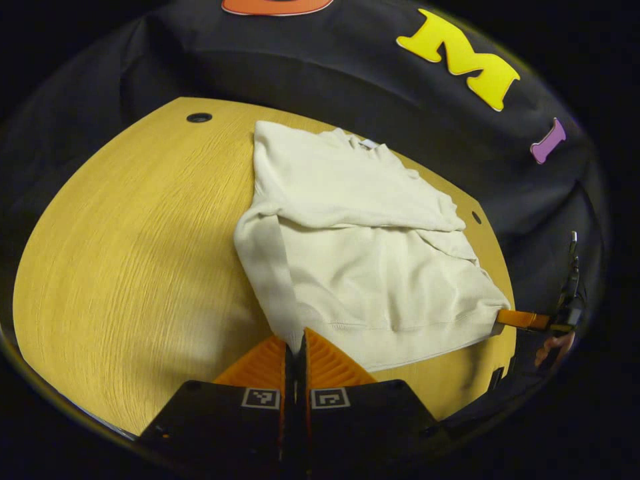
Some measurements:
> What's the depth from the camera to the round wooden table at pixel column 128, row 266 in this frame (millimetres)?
147 mm.
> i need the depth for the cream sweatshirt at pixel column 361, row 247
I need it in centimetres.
I'd estimate 25 cm.
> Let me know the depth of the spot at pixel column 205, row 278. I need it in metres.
Looks like 0.18 m.
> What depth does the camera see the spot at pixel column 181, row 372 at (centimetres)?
Close to 12 cm.
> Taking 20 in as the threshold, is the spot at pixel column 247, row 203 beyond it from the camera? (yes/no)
no
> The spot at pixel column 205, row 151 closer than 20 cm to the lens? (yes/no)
no
